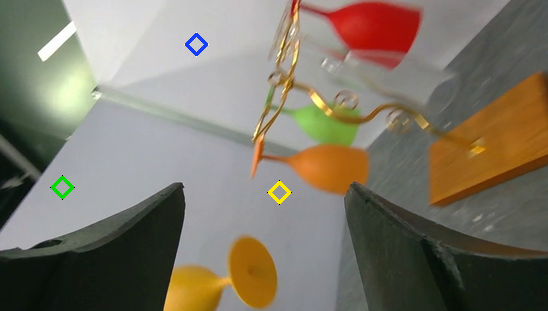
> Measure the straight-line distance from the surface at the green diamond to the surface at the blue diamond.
Somewhere around 58.2 centimeters.
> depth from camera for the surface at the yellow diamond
It's about 101.1 centimeters away.
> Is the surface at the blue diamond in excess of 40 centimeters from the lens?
yes
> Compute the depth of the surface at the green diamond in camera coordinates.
Estimated at 86.1 centimeters.
